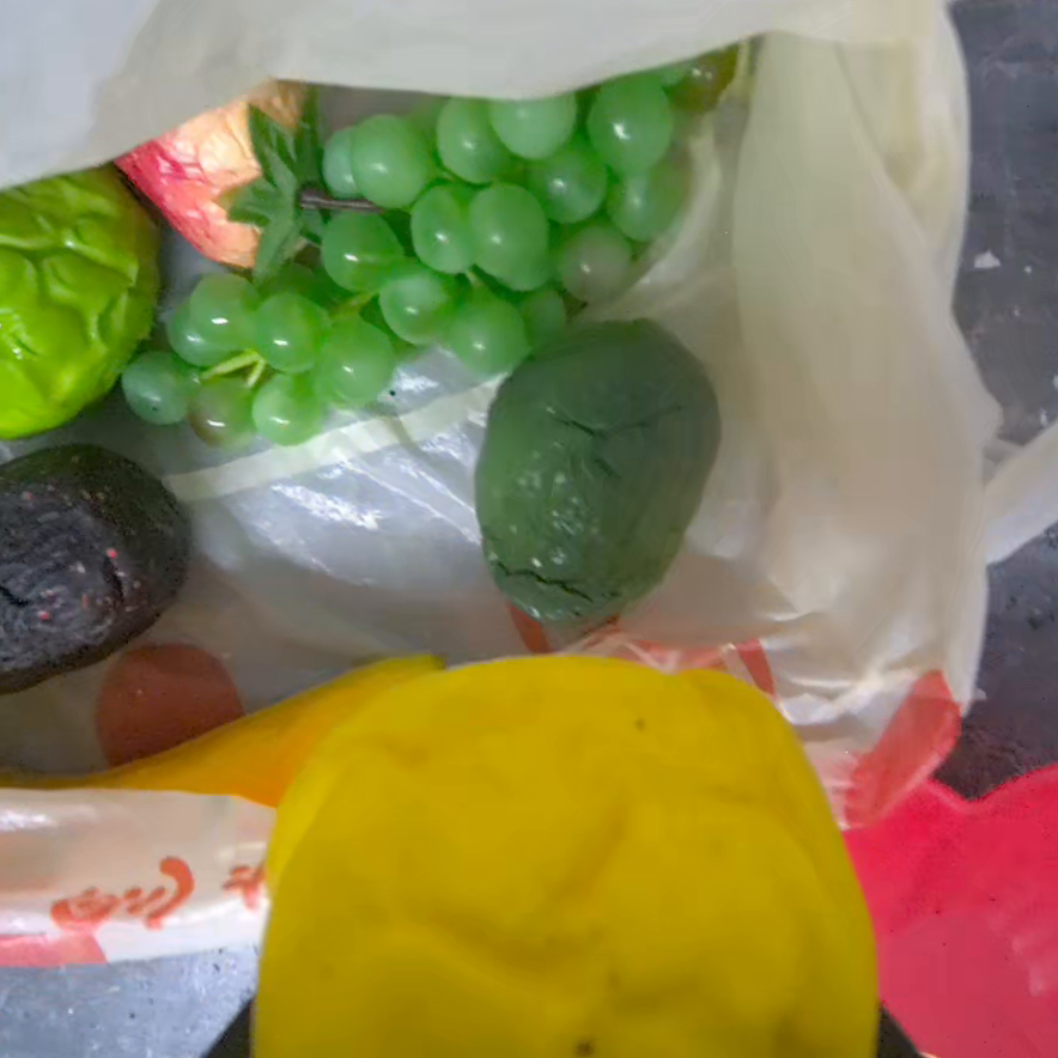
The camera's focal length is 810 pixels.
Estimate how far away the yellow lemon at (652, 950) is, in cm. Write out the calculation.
Physical span ≈ 5.5 cm
Opposite edges: (262, 950), (874, 950)
Span in the image = 874 - 262 = 612 px
Depth = focal length × physical span / span in the image = 810 × 5.5 / 612 = 7.3 cm
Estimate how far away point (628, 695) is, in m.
0.080
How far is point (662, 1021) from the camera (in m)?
0.066
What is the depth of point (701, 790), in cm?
7.4
